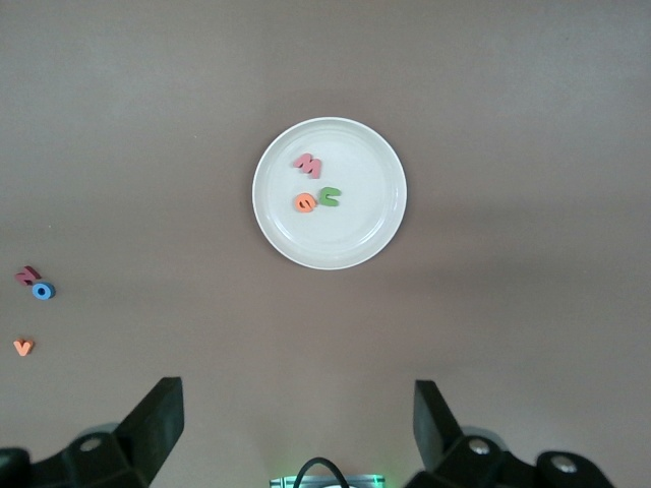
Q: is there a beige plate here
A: yes
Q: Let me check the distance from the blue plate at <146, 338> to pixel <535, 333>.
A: not in the image
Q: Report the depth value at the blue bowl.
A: not in this picture
